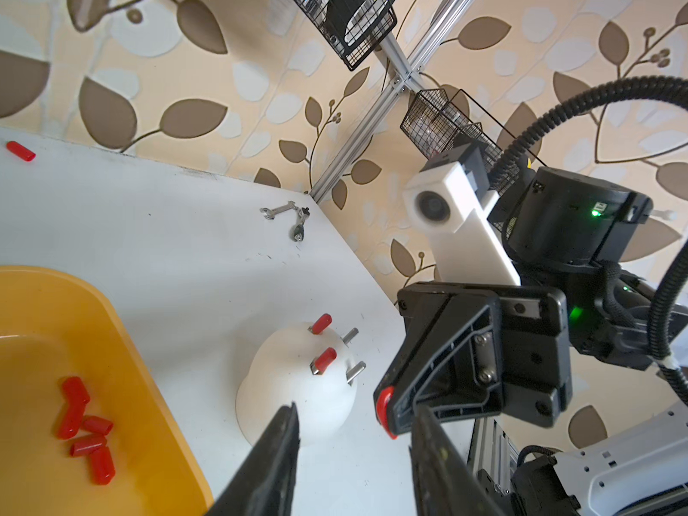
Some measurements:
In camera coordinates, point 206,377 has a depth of thirty-two centimetres.
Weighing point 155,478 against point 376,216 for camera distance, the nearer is point 155,478.
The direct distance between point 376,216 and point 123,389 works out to seventy centimetres.
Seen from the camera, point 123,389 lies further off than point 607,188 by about three centimetres.
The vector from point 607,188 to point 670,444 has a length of thirty-five centimetres.
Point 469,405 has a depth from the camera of seventeen centimetres.
